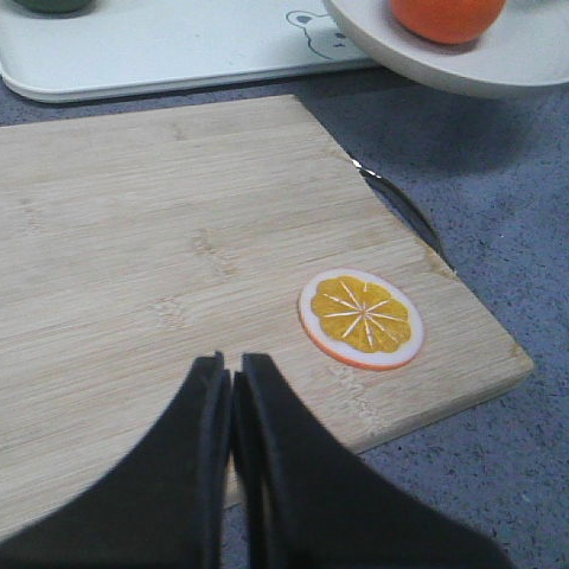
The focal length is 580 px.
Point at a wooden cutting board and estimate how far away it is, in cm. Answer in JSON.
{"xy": [48, 269], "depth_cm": 26.9}
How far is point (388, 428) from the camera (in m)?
0.238
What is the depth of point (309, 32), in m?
0.511
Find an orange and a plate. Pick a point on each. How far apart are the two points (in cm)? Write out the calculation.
Orange: pixel (438, 20), depth ≈ 36.6 cm
Plate: pixel (543, 44), depth ≈ 39.7 cm
Gap across the image ≈ 8.3 cm
Depth gap = 39.7 - 36.6 = 3.1 cm
Distance = √(gap across the image² + depth gap²) = √(8.3² + 3.1²) = 8.9 cm
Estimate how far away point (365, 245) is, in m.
0.311
